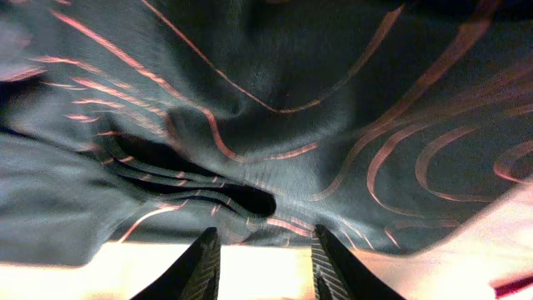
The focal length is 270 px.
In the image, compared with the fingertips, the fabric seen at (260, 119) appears higher.
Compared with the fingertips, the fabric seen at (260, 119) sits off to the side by 0.2 cm left.
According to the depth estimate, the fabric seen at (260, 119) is 11.9 cm from the camera.
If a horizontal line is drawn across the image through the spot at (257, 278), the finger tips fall above it.
